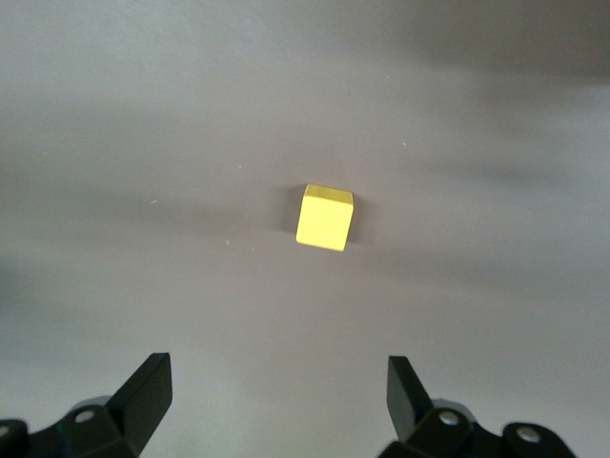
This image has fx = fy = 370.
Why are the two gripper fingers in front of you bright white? They aren't white; they're black.
Range to the yellow block at (326, 218)? (Unit: millimetres) roughly 363 millimeters
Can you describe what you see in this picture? A small yellow block sits on a plain grey surface, with two black gripper fingers reaching in from the bottom edge.
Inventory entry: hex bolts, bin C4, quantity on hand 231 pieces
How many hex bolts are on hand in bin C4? 231 pieces
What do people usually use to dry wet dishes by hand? A dish towel
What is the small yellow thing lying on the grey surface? It is a plain yellow block, shaped like a cube.
